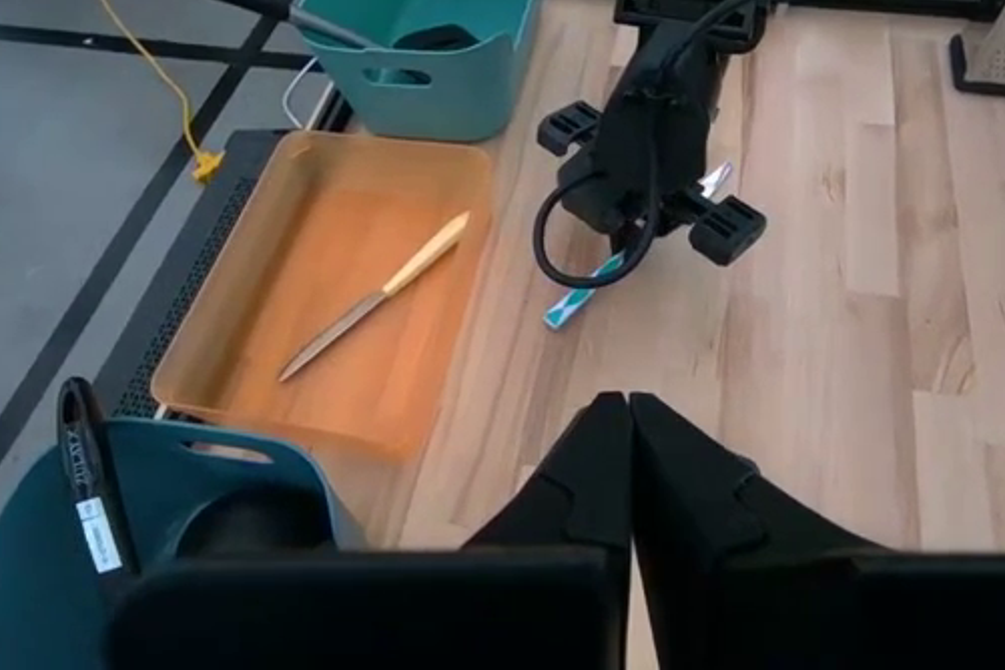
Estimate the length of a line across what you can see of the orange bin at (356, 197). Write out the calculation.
Actual span ≈ 19.5 cm
Edge pixels: (223, 250), (462, 319)
Span in the image = √((462 - 223)² + (319 - 250)²) = 249 px
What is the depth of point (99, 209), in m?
1.732
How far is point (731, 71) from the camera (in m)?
0.649
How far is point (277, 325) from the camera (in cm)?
53.4
